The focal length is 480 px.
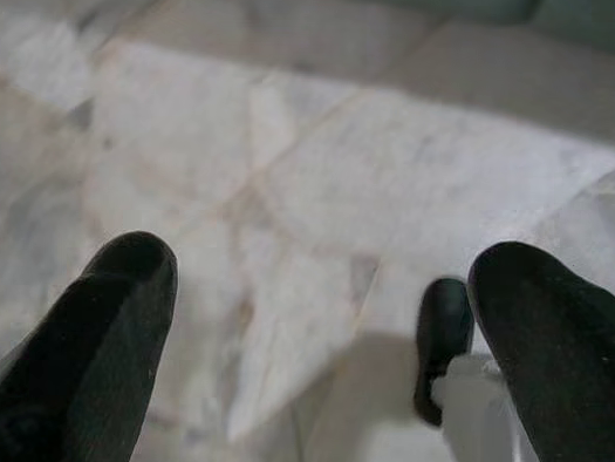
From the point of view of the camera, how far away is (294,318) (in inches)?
27.50

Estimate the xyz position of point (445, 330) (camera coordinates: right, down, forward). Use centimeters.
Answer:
(18.0, 12.9, 63.1)

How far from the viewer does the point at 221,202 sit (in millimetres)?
728

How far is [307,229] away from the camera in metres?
0.70

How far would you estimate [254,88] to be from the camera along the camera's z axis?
730 millimetres

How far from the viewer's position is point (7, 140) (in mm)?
850

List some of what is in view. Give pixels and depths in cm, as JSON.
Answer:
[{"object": "marble floor", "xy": [270, 158], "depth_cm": 71.7}]

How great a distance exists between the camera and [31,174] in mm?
830

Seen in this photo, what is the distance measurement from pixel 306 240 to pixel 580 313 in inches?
24.74

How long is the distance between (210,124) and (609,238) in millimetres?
585

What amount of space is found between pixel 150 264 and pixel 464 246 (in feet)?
2.04

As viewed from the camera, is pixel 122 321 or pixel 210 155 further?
pixel 210 155

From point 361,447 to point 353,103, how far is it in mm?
490

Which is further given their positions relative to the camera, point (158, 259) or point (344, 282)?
point (344, 282)

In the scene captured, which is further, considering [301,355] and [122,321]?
[301,355]

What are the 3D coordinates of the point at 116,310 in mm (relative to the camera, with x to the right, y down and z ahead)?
(-29, 12, 72)

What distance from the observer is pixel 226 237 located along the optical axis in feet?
2.37

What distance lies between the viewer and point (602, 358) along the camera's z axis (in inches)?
2.60
